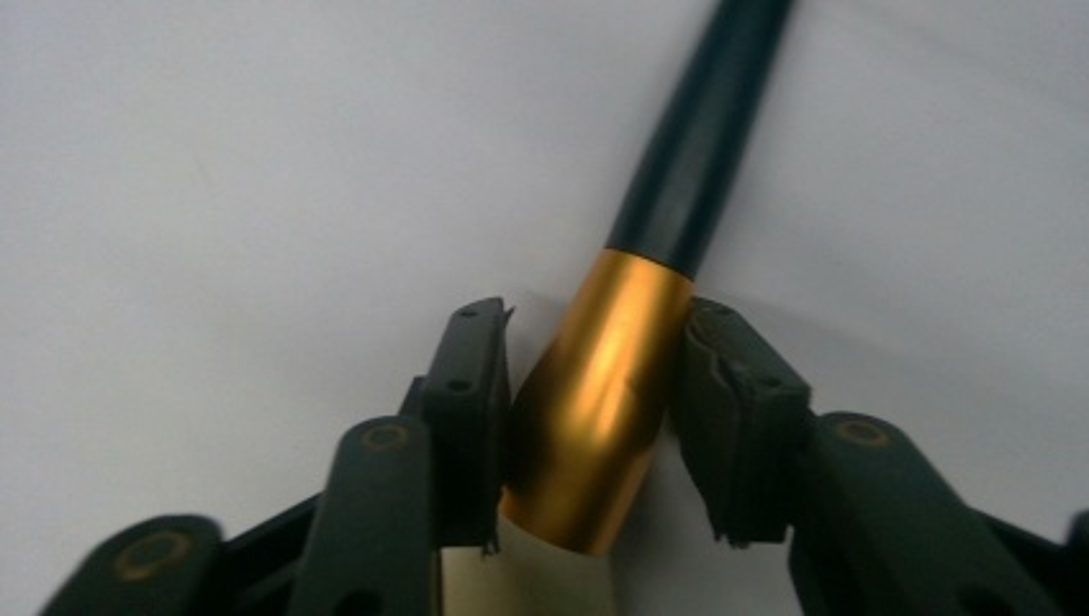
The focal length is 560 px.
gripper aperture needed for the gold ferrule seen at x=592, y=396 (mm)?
20 millimeters

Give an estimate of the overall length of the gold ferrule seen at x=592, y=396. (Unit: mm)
42 millimeters

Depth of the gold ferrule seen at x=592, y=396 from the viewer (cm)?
7.7 centimeters

